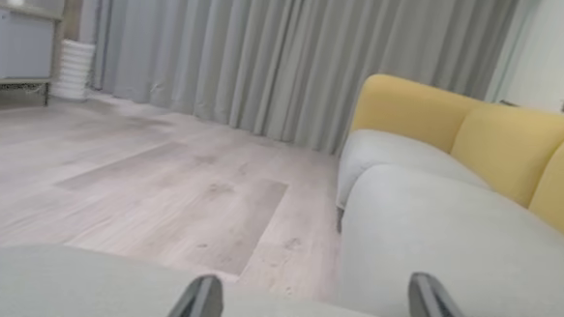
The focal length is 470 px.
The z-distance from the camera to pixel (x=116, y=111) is 3.25 meters.
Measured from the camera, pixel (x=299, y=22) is 3.69 meters away.
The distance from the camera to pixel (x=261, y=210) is 1.93 meters.
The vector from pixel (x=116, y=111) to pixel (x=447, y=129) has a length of 2.09 meters.
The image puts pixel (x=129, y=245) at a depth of 1.32 meters.
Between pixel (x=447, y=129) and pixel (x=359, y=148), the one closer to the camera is pixel (x=359, y=148).
